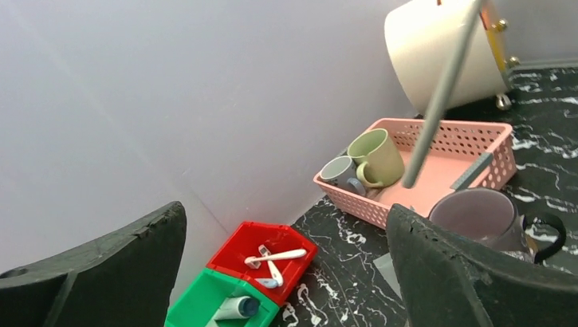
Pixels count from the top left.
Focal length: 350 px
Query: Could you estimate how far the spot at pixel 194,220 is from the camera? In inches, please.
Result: Roughly 27.2 in
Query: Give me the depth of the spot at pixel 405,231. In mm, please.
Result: Roughly 123 mm
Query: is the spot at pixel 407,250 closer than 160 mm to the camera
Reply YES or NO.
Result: YES
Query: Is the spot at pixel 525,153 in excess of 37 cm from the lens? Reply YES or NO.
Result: YES
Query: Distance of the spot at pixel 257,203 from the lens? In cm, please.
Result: Roughly 73.6 cm
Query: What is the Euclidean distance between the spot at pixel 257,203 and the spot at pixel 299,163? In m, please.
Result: Roughly 0.127 m
